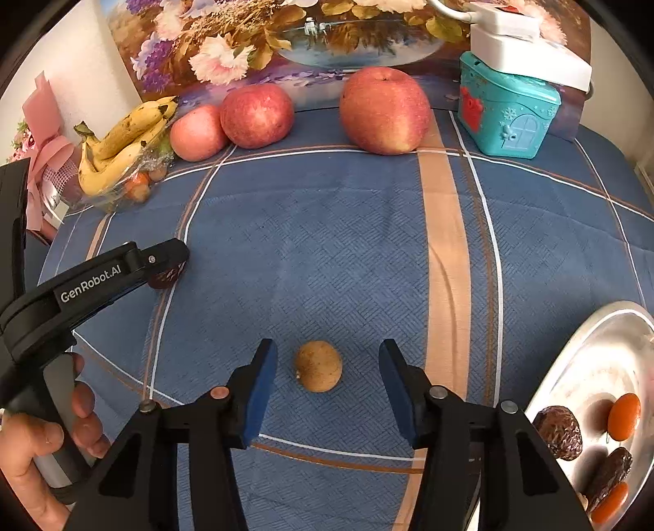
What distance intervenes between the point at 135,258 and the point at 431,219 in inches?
7.64

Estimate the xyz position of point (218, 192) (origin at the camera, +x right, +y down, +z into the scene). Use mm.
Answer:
(-99, -81, 206)

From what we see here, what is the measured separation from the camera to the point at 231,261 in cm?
17.3

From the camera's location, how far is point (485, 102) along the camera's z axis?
0.432 feet

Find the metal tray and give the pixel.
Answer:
(593, 351)

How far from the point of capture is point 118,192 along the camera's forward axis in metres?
0.207

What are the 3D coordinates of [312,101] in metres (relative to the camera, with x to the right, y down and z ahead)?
(-0.015, -0.202, 0.232)

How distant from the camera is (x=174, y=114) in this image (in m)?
0.227

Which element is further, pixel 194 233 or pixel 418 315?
pixel 194 233

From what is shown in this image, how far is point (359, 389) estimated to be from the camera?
126mm

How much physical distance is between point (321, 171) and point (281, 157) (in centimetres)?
5.0

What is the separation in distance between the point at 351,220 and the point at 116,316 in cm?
24.2

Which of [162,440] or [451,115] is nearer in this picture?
[162,440]

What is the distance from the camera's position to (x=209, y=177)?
8.73 inches

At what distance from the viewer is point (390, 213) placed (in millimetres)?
158

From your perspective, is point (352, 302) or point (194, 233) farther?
point (194, 233)

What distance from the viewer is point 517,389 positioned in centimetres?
10.3

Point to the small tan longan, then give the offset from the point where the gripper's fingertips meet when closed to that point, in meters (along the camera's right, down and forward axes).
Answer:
(318, 366), offset (-0.005, 0.005, -0.013)

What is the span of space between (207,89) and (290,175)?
194 mm
